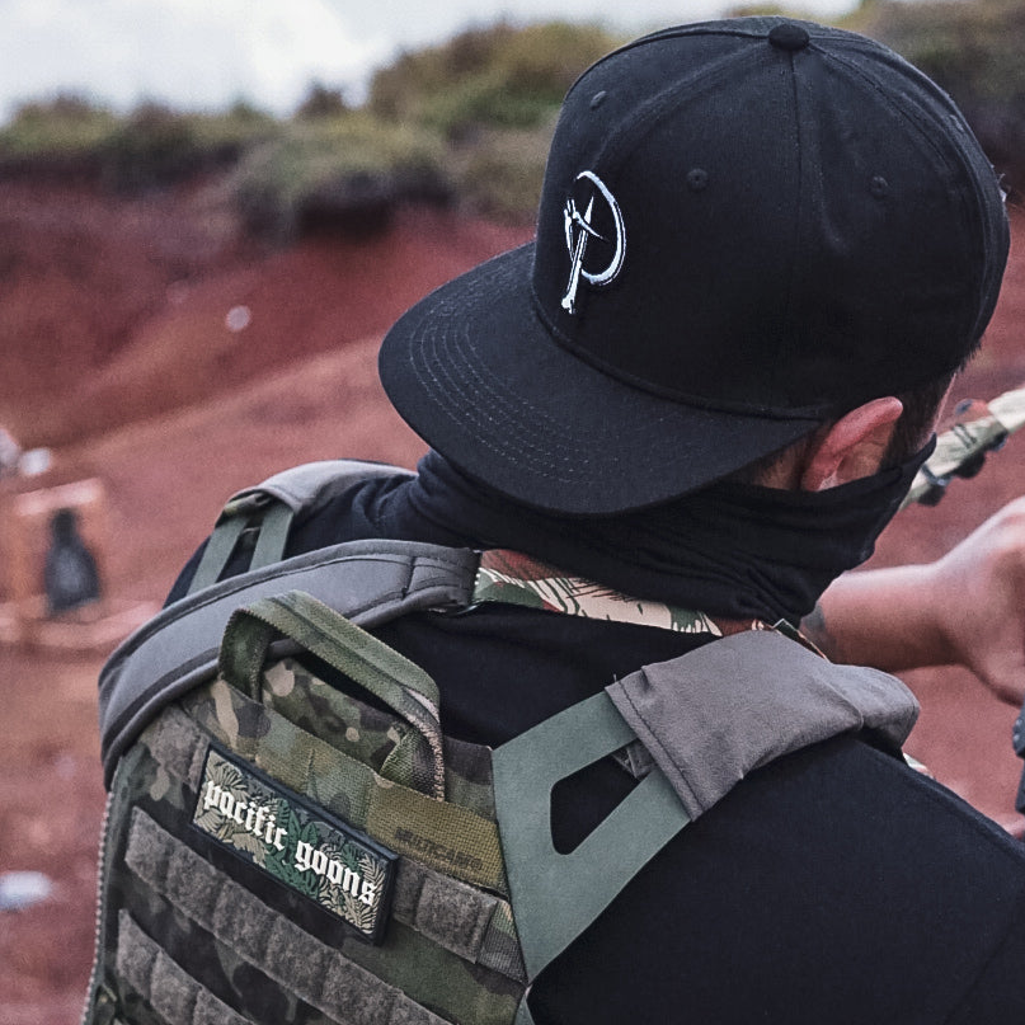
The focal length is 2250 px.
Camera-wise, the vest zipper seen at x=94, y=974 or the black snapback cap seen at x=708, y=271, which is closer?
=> the black snapback cap
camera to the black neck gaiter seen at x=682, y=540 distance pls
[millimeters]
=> 895 millimeters
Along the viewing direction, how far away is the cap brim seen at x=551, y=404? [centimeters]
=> 90.8 centimeters
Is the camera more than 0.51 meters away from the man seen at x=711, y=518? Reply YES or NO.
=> YES
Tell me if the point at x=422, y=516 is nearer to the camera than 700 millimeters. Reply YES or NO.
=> NO
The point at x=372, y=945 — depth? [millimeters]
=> 876 millimeters
